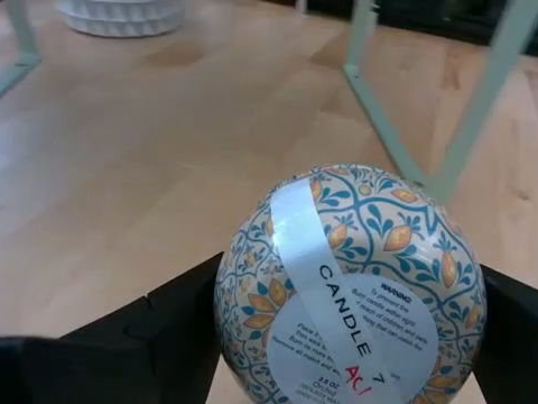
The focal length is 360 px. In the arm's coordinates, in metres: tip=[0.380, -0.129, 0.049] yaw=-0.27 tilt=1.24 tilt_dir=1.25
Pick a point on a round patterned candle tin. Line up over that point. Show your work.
Round patterned candle tin: pixel (351, 279)
Going straight down, the gripper lands at: (338, 269)
Gap right in the picture ≈ -0.005 m, after correcting for the viewing angle (in raw pixels, the point is right of the landing spot)
Gap up in the picture ≈ -0.027 m
Picture right, in the arm's axes = (cos(yaw), sin(yaw)) = (cos(-0.27), sin(-0.27)) = (0.964, -0.267)
Picture up, in the arm's axes = (-sin(yaw), cos(yaw)) = (0.267, 0.964)
Move = gap right · picture right + gap up · picture up = -0.005 · (0.964, -0.267) + (-0.027) · (0.267, 0.964) = (-0.012, -0.025) m
Target = tip + move = (0.380, -0.129) + (-0.012, -0.025) = (0.368, -0.154) m
Length of the move = √((-0.012)² + (-0.025)²) = 0.028 m
Lined up to begin with (within 0.02 m)? 0.028 ≥ 0.02, so no
